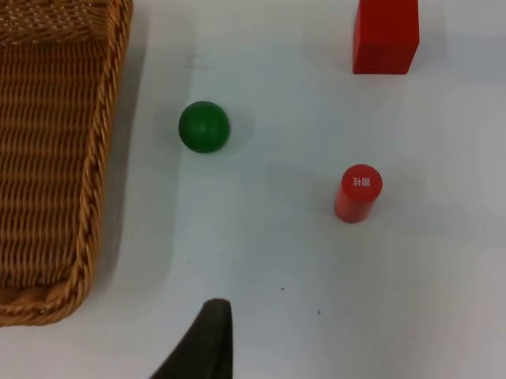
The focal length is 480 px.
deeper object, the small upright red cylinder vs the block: the block
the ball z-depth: 396mm
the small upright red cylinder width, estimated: 27mm
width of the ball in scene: 44mm
